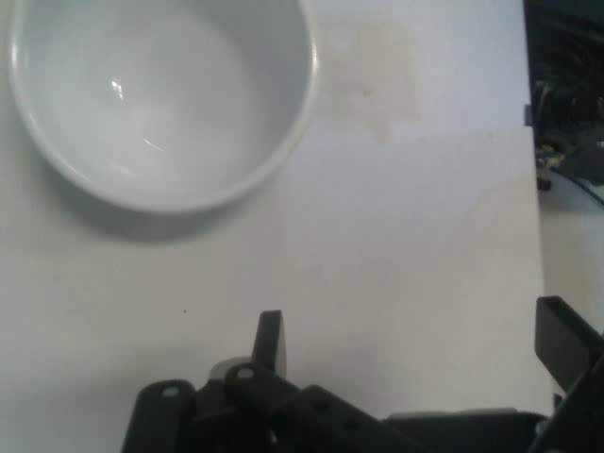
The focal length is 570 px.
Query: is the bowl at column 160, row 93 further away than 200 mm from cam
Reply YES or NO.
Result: YES
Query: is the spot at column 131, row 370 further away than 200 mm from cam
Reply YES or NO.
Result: YES
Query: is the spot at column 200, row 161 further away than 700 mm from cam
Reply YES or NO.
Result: NO
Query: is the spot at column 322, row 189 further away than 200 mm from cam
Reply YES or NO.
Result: YES
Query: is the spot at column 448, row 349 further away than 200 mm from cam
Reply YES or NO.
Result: YES
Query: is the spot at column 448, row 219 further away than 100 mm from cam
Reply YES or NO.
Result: YES
